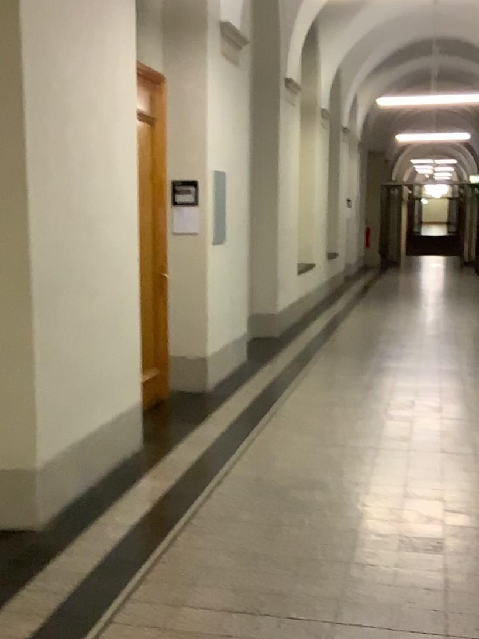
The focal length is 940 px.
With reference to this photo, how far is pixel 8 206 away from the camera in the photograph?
13.9ft

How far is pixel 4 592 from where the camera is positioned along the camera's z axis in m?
3.67

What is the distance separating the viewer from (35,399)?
175 inches

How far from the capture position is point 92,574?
3840 millimetres

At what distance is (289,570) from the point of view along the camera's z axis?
12.8ft

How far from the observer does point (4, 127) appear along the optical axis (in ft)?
13.7

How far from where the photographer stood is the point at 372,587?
373 cm
